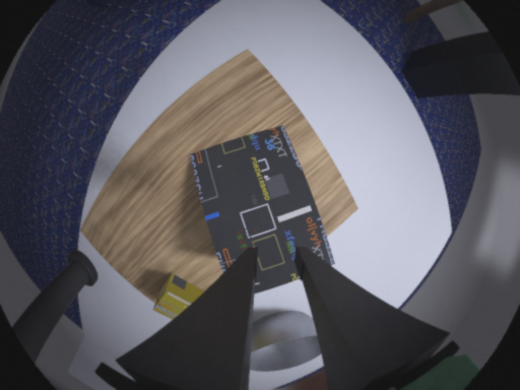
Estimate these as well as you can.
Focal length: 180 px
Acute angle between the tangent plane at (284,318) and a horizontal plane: 69 deg
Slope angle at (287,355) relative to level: 78 deg
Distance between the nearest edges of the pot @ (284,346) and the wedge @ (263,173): 15.6 cm
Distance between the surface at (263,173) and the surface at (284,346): 46.9 cm
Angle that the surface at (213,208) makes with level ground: 27 deg
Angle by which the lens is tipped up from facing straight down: 18 deg
